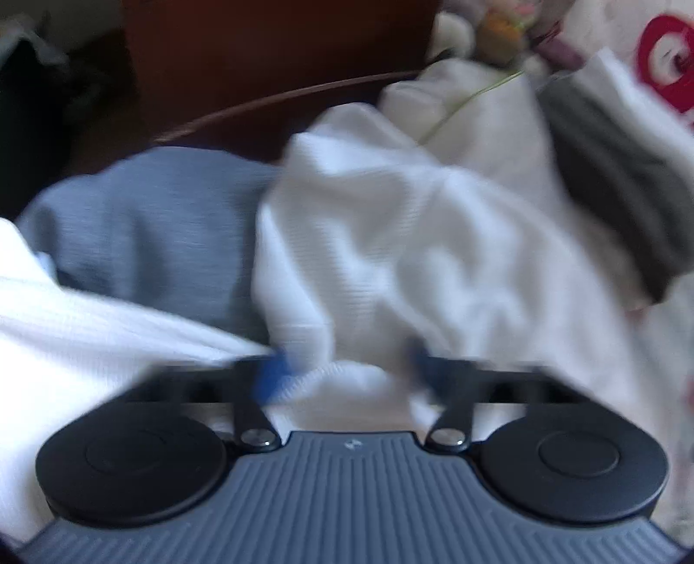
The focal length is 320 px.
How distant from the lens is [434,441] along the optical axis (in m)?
0.062

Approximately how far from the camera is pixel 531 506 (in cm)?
3.9

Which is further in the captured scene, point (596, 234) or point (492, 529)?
point (596, 234)

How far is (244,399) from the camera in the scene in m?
0.078

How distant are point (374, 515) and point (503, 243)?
0.551 ft

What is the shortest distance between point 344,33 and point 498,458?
316 millimetres

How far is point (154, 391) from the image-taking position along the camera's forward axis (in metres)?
0.077

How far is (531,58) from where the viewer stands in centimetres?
44.8

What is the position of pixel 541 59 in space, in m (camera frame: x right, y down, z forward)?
(0.380, -0.425, 0.454)

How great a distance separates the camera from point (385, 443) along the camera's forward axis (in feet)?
0.208

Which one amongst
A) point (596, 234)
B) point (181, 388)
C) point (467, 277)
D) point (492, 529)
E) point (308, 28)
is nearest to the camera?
point (492, 529)

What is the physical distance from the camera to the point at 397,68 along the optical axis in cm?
31.1

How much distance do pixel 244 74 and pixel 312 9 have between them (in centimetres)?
8.0

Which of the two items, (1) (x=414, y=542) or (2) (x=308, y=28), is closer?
(1) (x=414, y=542)

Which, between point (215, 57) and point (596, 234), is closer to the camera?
point (215, 57)

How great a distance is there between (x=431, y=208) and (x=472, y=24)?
50.4 centimetres

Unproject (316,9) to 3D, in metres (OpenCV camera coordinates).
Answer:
(-0.029, -0.218, 0.200)

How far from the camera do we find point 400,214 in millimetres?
184

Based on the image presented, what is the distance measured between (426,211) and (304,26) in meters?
0.190

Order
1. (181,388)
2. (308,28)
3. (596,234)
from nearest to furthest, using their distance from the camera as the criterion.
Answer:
1. (181,388)
2. (308,28)
3. (596,234)

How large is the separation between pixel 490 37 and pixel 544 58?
14.4cm

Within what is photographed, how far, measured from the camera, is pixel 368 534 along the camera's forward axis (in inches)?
1.58

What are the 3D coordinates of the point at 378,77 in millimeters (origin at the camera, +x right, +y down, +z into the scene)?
(30, -213, 307)
